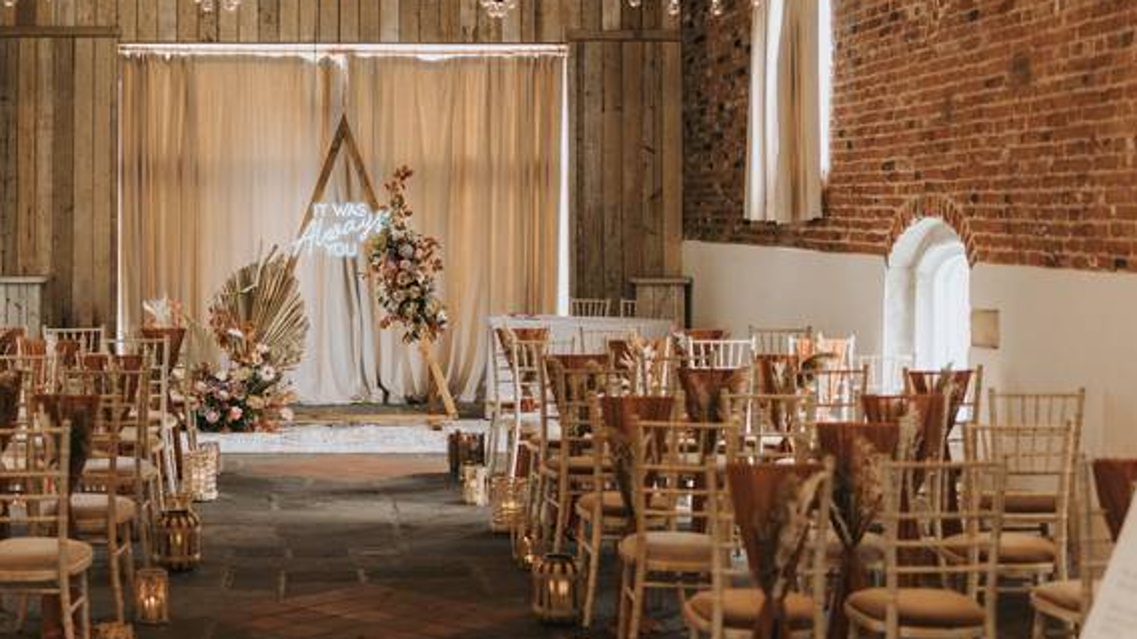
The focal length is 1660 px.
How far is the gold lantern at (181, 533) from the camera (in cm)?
791.4
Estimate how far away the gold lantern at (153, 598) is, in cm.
684.4
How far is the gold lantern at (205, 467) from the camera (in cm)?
993.8
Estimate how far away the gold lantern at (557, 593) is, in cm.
688.7
